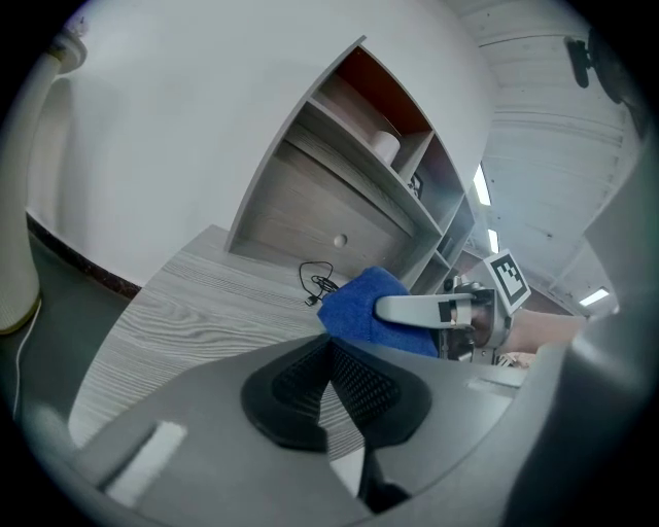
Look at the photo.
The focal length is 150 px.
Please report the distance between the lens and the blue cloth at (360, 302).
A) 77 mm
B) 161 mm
B
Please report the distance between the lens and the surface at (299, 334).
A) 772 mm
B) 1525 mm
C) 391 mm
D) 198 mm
D
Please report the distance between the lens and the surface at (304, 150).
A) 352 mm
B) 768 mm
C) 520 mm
A
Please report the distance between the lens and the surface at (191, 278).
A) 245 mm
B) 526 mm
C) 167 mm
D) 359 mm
C
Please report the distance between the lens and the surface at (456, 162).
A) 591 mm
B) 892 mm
A
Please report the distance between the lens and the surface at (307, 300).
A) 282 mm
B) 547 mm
A
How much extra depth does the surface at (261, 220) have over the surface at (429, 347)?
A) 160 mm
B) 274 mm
B
